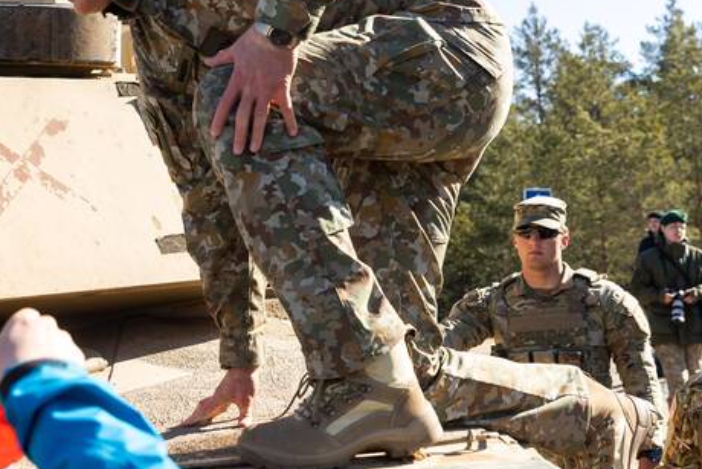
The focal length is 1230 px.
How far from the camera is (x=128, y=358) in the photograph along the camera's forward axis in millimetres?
5492

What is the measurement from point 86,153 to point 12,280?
903mm

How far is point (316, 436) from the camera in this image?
2.88 metres

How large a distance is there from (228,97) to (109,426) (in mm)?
1680

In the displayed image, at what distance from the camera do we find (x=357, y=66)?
3143mm

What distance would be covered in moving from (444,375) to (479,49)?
0.88 metres

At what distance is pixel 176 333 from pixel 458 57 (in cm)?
299

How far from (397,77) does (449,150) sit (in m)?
0.31

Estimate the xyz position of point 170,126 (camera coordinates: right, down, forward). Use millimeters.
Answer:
(-538, -322, 3620)

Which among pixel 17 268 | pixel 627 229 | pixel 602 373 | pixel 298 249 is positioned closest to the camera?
pixel 298 249

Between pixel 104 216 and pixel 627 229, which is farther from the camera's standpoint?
pixel 627 229

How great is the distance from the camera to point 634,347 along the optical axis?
6529 millimetres

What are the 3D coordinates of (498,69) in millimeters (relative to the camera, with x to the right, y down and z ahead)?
(399, -451, 3388)

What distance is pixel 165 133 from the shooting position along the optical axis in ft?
11.9

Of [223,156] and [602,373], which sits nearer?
[223,156]

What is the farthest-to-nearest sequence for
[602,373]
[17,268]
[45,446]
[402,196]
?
[602,373]
[17,268]
[402,196]
[45,446]

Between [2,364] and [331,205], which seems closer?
[2,364]

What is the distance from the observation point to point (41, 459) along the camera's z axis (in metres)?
1.33

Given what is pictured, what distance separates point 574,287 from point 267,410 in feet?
8.19

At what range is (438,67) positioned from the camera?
3230 millimetres

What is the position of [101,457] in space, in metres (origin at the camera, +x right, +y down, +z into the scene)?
(-0.27, 0.24, 1.32)

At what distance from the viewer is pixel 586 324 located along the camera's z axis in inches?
257

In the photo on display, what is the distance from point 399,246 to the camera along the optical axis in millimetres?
3644
